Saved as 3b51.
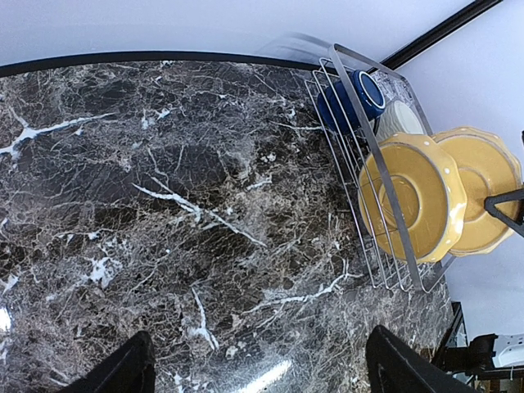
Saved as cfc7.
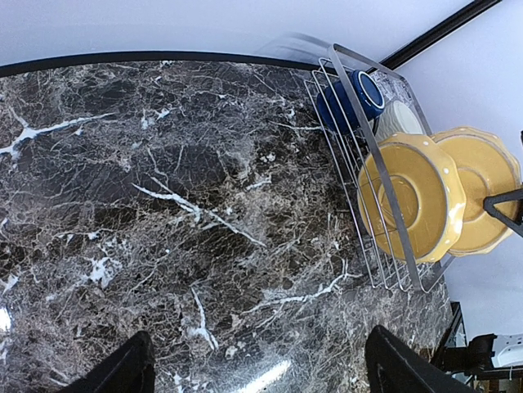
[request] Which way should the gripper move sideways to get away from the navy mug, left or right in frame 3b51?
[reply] left
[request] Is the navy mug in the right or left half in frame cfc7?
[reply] right
